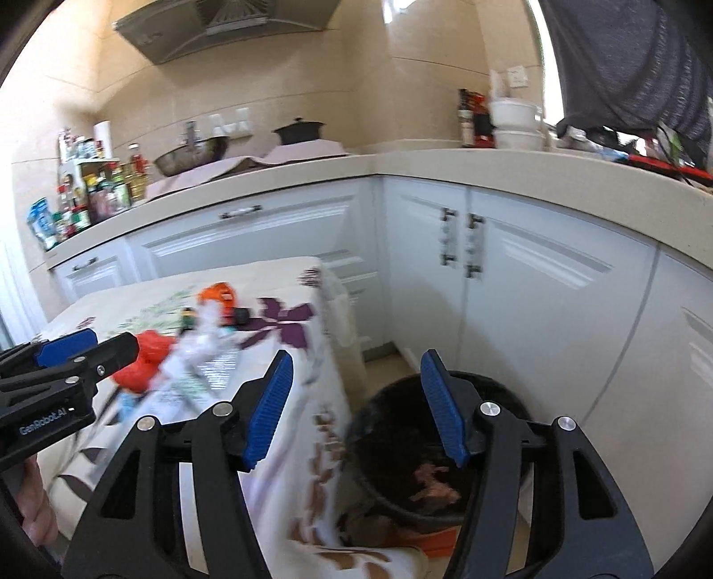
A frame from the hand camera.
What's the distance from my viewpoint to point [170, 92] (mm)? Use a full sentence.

The distance from the camera to point [170, 92] is 827 mm.

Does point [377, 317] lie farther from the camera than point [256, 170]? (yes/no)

yes

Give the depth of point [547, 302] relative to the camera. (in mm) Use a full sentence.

Along the camera's viewing axis, point [547, 302] is 328 mm out.

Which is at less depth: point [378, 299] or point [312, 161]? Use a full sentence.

Of point [312, 161] and point [378, 299], the one nearer the lens is point [312, 161].

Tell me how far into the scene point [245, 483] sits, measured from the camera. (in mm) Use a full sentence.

From where the picture was taken, point [245, 483] is about 136 mm away.

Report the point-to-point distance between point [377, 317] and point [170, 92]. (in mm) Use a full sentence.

In the real scene, point [377, 317] and point [170, 92] are separated by 1429 mm, point to point.

